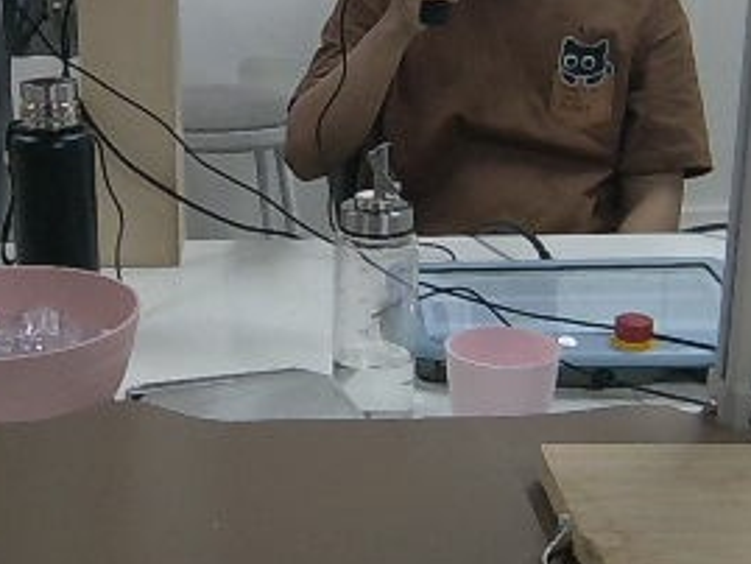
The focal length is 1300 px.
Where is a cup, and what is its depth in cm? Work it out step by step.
Pixel: (498, 367)
Endpoints: (448, 371), (556, 371)
Span in the image = 556 − 448 = 108 px
Real span ≈ 6.9 cm
Depth = focal length × real span / span in the image = 1300 × 6.9 / 108 = 83.1 cm
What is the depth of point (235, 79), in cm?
252.9
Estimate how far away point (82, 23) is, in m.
1.261
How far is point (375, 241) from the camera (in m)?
0.891
